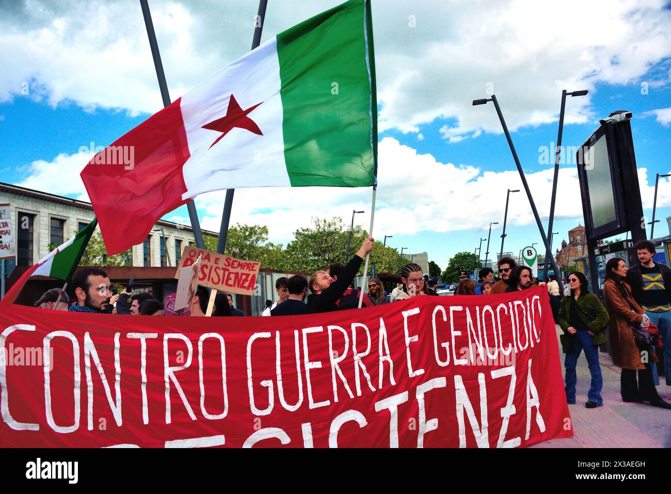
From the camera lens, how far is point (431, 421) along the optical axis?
13.1 feet

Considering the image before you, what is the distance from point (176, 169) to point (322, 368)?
221 cm

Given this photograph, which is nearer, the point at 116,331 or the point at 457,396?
the point at 116,331

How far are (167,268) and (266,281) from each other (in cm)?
1063

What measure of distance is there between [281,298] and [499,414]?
13.8 ft

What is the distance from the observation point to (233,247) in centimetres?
5606

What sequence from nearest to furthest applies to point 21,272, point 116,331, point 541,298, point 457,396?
1. point 116,331
2. point 457,396
3. point 541,298
4. point 21,272

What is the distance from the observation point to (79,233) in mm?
4559

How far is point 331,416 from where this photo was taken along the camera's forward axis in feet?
12.1

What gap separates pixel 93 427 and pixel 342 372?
5.76ft

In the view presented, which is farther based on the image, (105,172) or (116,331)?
(105,172)

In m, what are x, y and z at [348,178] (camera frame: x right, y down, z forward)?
(0.12, -0.60, 4.42)

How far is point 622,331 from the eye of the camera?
21.4 feet

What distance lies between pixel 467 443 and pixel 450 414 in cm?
30

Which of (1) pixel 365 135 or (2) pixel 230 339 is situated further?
(1) pixel 365 135

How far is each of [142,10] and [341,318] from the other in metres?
5.92

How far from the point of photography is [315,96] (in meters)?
4.63

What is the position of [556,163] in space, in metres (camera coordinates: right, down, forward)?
(7.36, -2.77, 16.64)

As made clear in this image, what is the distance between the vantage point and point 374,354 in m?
3.93

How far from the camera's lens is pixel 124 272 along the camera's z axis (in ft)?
83.0

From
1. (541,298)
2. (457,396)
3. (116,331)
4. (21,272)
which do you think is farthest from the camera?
(21,272)

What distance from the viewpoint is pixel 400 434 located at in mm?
3861

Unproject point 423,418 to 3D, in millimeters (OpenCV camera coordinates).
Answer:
(701, 1365, 3973)
